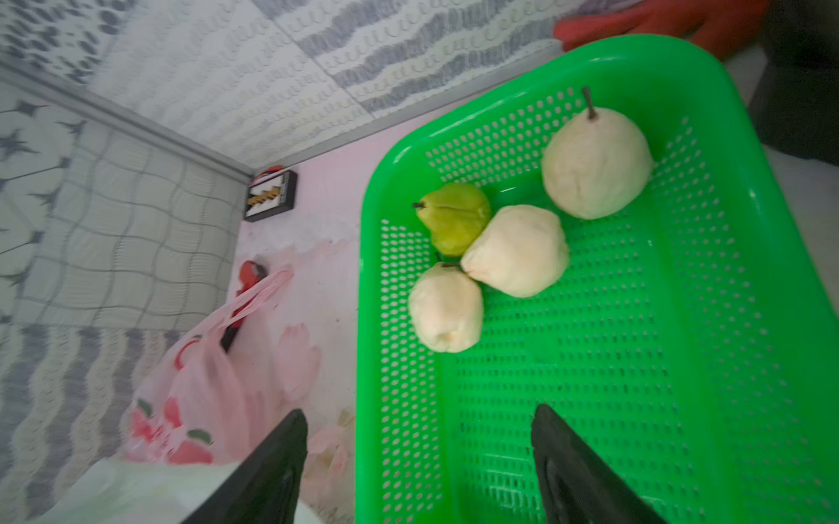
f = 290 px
How far away is the green pear located at (455, 212) from the hand's fingertips?
around 0.197 meters
How much more forward travel do the fingers need to be level with the basket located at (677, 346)?
around 0.100 meters
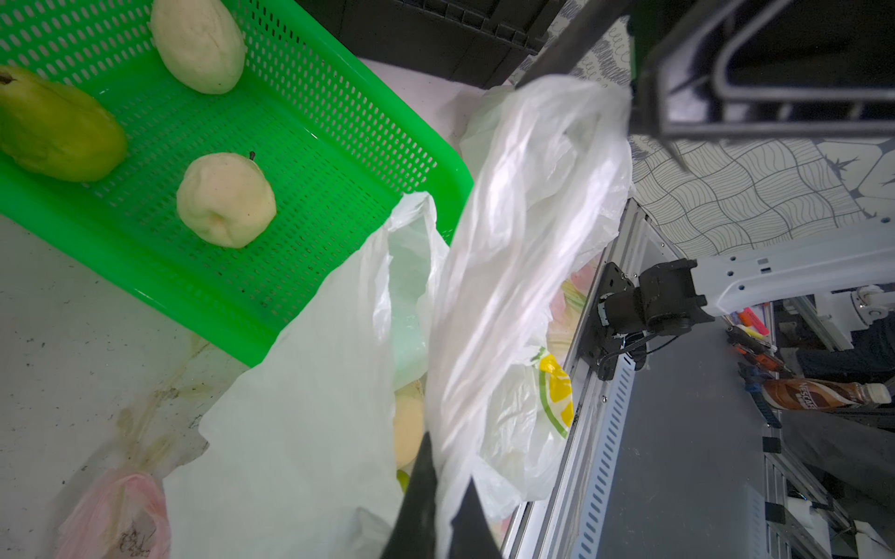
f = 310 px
How far away is the green basket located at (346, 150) from the hand's fingertips?
around 0.351 meters
How much more forward travel do the fingers need to be level with the green pear?
around 0.186 meters
